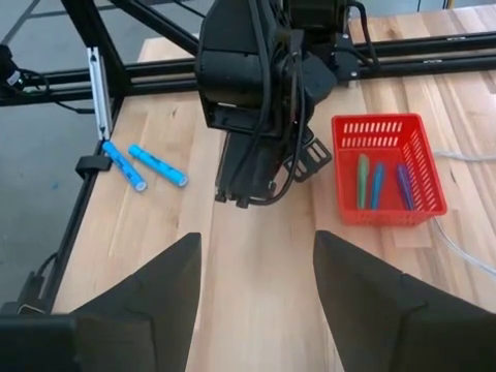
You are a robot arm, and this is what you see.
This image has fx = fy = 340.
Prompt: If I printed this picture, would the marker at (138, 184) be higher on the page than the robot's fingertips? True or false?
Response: true

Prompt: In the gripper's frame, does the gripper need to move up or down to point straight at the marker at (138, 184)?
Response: down

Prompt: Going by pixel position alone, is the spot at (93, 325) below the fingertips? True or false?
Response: true

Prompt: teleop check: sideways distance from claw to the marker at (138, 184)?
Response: left by 5.7 in

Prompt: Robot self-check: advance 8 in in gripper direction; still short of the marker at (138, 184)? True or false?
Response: true

